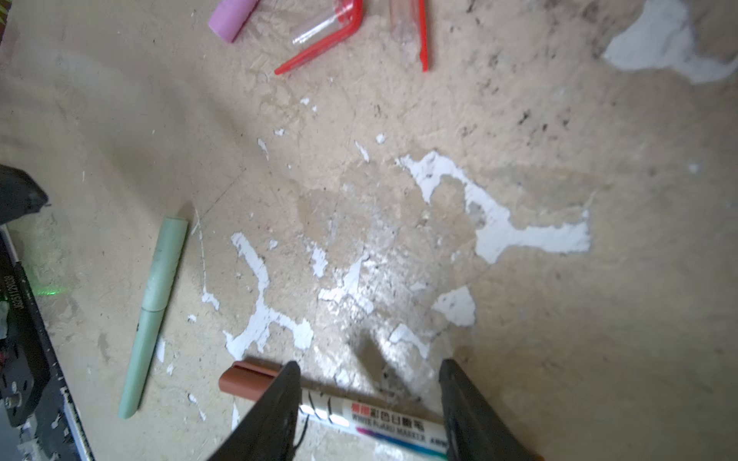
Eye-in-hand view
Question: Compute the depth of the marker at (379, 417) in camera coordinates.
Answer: 106 mm

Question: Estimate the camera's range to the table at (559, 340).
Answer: 85 mm

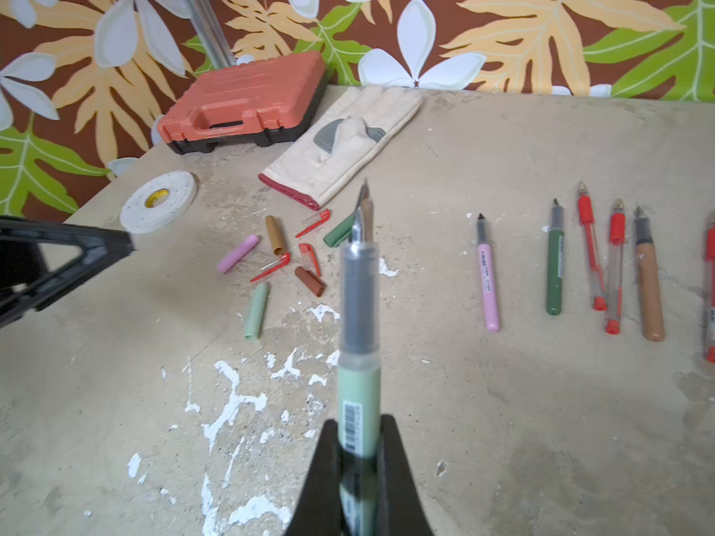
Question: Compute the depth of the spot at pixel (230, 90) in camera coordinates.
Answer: 514 mm

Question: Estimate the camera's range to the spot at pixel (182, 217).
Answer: 436 mm

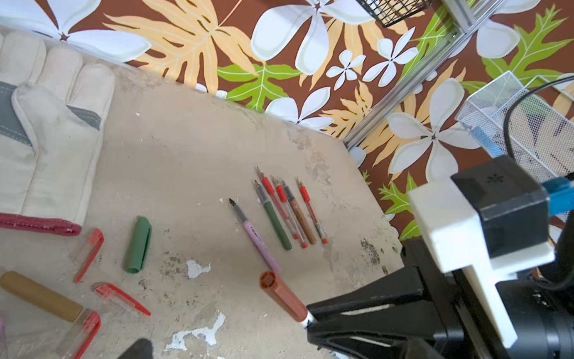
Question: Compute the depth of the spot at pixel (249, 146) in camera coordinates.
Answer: 527 mm

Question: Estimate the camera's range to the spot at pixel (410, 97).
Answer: 805 mm

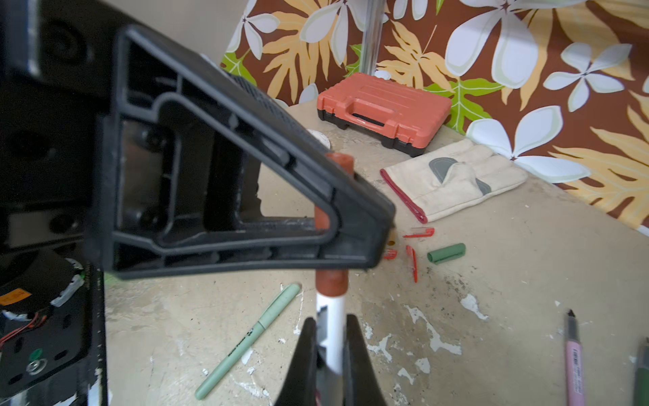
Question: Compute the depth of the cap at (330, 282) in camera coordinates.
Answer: 75 mm

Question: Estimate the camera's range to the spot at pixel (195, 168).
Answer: 71 mm

